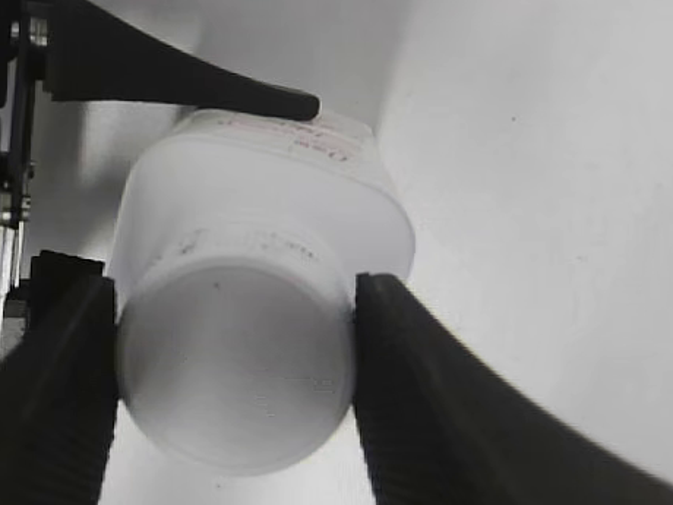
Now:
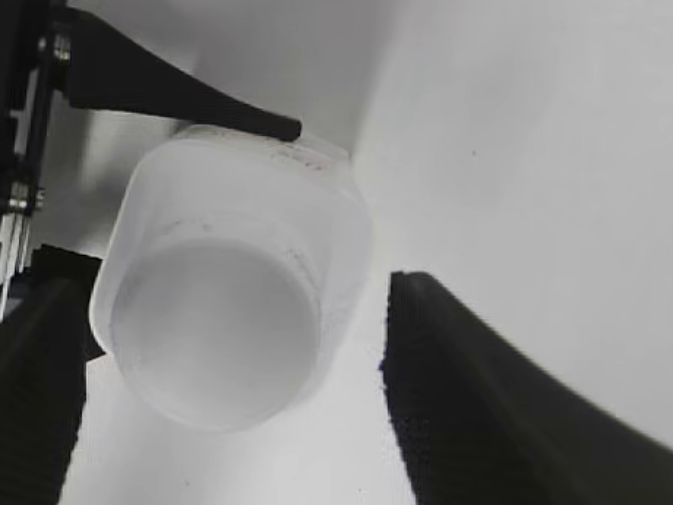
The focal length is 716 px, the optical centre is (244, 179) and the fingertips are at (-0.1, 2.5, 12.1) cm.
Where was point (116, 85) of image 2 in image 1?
[104, 74]
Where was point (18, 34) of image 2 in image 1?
out of view
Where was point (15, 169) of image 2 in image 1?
out of view
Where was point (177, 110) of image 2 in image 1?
[177, 96]
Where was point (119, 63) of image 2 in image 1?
[104, 50]
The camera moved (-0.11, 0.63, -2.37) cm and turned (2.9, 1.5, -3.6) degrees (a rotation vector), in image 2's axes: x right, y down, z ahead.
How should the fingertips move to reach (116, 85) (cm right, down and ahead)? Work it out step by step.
Same point in image 1: (104, 74)
Lens distortion: small
With the camera's turn undone = (104, 74) rotated by (-2.9, -1.5, 3.6) degrees = (91, 101)
Shift in x = 91 - 116 = -25 px
Pixels from centre = 91 - 244 = -153 px
Depth = (focal length * move right - pixels from centre * move ahead) / shift = (716 * (-0.11) - (-153) * (-2.37)) / (-25) = (-78.76 - 362.61) / (-25) = -441.37 / (-25) = 17.7 cm
Right of the camera = (x - centre x) * depth / focal length = (116 - 244) * 17.7 / 716 = -3.2 cm
Down from the camera = (y - centre y) * depth / focal length = (85 - 179) * 17.7 / 716 = -2.3 cm
Offset = (right, down, depth) - fingertips = (-3.2, -2.3, 17.7) - (-0.1, 2.5, 12.1) = (-3.1, -4.8, 5.6) cm
Between the fingers? no
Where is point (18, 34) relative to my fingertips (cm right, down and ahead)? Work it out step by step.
Same point in image 1: out of view, so can't triangulate
Estimated depth: about 17.4 cm
Right of the camera = (x - centre x) * depth / focal length = (18 - 244) * 17.4 / 716 = -5.5 cm
Down from the camera = (y - centre y) * depth / focal length = (34 - 179) * 17.4 / 716 = -3.5 cm
Offset = (right, down, depth) - fingertips = (-5.5, -3.5, 17.4) - (-0.1, 2.5, 12.1) = (-5.4, -6.0, 5.3) cm
Between the fingers? no
